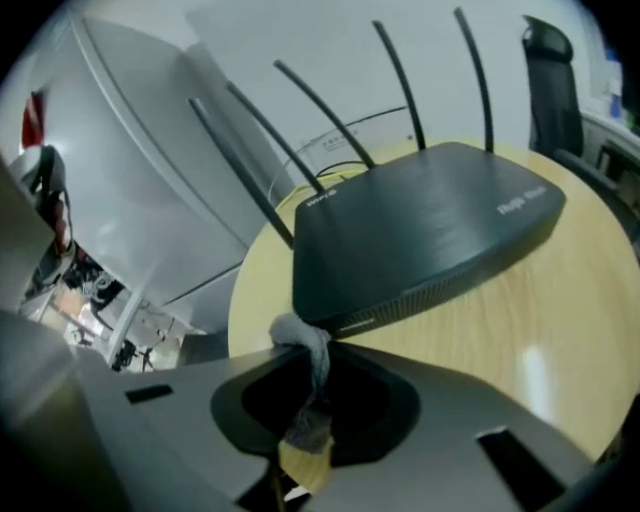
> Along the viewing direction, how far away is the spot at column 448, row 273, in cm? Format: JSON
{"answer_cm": 7.8}
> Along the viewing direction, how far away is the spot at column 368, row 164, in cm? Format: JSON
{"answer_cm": 20.7}
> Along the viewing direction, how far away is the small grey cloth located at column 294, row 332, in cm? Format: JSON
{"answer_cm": 9.8}
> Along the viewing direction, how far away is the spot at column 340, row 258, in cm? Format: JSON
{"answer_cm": 11.9}
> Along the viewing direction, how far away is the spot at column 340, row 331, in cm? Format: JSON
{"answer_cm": 10.6}
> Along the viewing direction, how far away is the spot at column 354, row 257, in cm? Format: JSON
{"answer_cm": 11.4}
